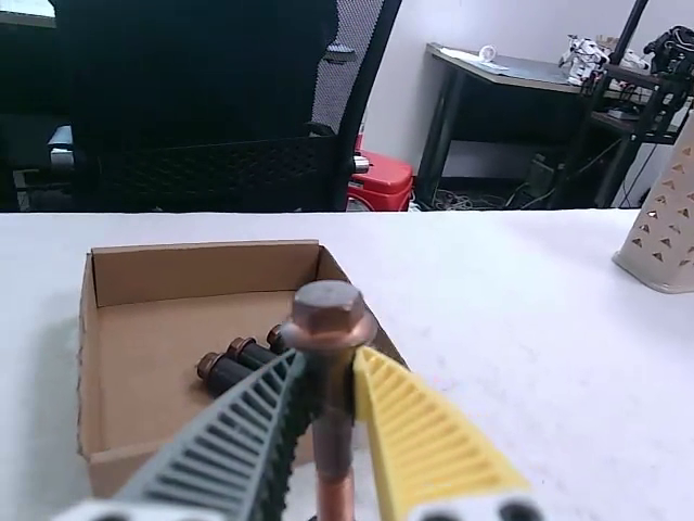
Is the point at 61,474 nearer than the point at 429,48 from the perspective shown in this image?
Yes

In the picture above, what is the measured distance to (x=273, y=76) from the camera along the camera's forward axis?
696 mm

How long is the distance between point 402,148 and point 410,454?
2001 mm

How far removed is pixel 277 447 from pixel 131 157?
0.679m

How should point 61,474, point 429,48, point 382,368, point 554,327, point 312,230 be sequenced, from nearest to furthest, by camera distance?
point 382,368 → point 61,474 → point 554,327 → point 312,230 → point 429,48

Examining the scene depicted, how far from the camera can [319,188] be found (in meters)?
0.833

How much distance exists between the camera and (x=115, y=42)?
0.594 m

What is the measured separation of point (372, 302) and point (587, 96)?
1.608 meters

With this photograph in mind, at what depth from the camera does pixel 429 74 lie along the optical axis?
1.902 meters

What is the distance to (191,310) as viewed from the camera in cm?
32.7

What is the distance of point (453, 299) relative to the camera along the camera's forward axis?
1.305 ft

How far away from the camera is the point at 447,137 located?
189.2cm

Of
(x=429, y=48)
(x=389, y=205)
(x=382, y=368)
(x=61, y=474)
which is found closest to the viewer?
(x=382, y=368)

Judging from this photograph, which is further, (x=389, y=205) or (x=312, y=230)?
(x=389, y=205)

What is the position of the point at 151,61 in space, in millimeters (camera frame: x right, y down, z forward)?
(-249, -253, 620)

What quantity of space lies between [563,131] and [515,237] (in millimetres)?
1740

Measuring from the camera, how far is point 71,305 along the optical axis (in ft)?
1.040

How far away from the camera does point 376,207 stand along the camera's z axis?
150.7 centimetres

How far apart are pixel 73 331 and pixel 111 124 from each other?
441mm

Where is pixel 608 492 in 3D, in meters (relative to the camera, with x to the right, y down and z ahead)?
(0.139, 0.122, 0.261)

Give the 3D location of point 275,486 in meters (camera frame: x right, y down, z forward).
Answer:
(-0.013, 0.039, 0.086)

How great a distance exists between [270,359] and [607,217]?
1.689ft

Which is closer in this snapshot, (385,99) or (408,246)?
(408,246)
